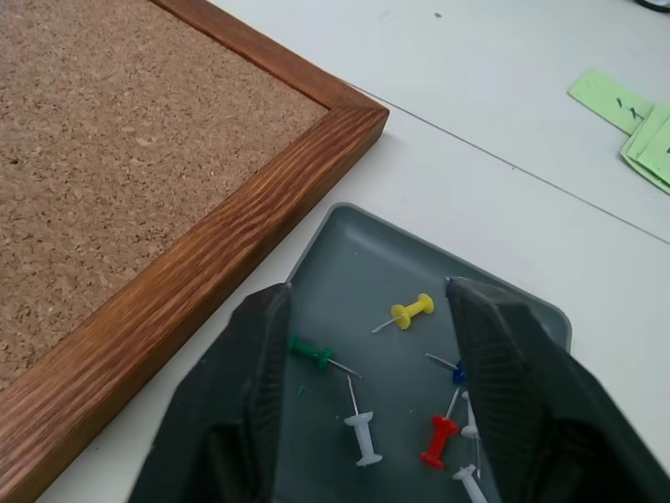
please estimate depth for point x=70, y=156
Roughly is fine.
13 cm
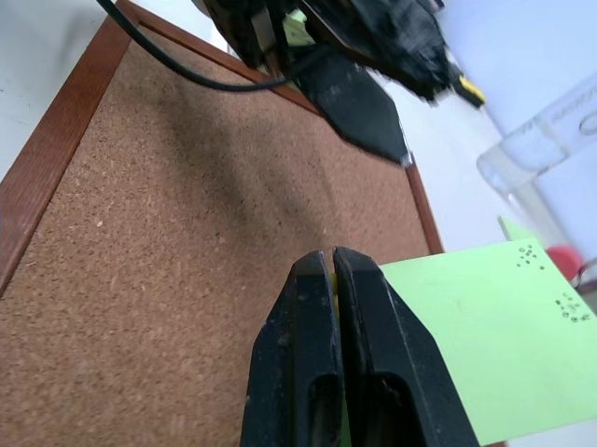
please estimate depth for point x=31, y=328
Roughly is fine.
12 cm
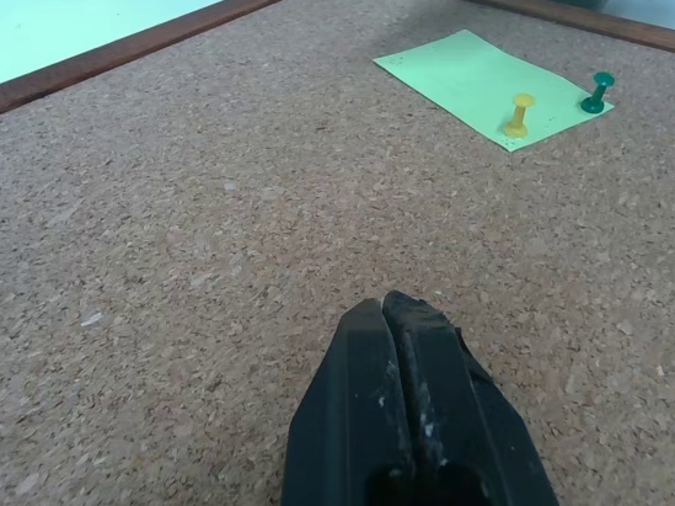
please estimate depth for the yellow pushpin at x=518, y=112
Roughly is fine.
15 cm
